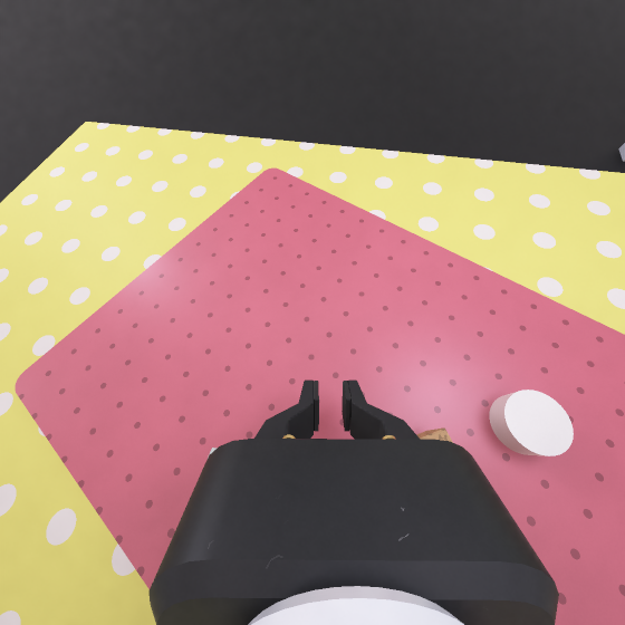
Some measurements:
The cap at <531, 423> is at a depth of 14.4 cm.
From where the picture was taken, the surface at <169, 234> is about 25.1 cm away.
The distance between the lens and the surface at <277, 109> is 146.8 cm.
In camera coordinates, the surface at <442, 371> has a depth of 17.6 cm.
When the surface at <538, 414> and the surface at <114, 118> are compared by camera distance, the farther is the surface at <114, 118>.
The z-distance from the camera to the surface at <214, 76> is 168.8 cm.
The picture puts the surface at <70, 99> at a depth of 168.6 cm.
